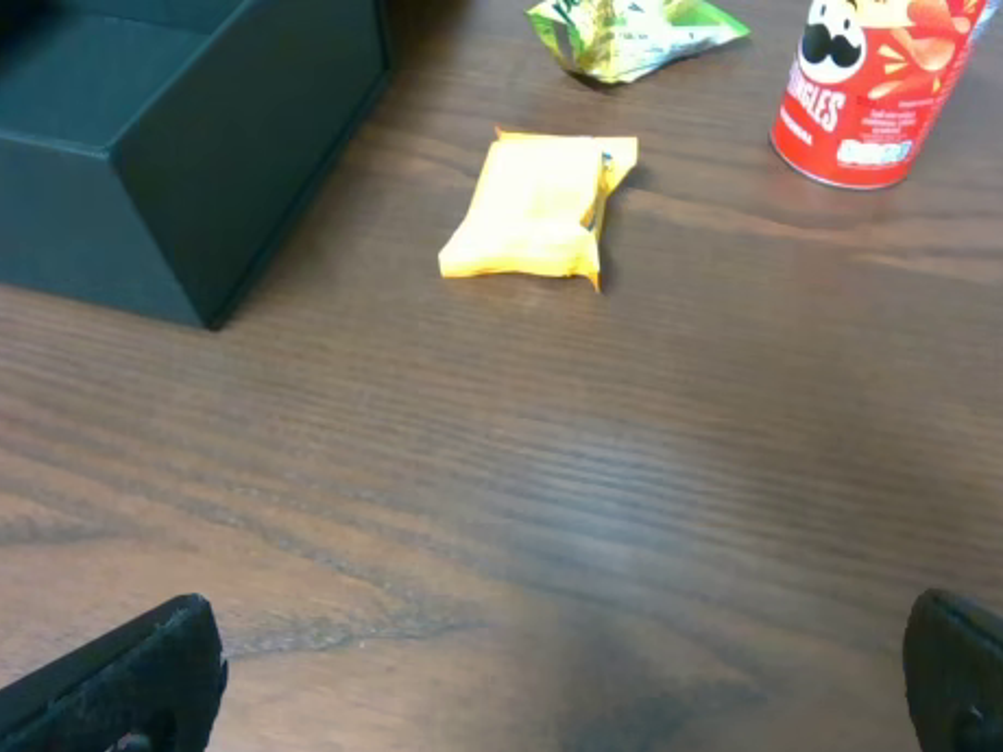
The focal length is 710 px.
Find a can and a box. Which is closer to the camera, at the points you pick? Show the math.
Can: pixel (886, 51), depth ~ 26.8 cm
Box: pixel (114, 90), depth ~ 33.6 cm
Depths: 26.8 < 33.6
Closer: can
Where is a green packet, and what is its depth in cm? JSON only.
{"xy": [613, 40], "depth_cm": 34.3}
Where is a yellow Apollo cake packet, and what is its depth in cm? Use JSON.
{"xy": [550, 175], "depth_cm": 27.9}
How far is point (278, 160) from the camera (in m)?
0.273
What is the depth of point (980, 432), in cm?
24.6
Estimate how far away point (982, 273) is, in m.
0.292
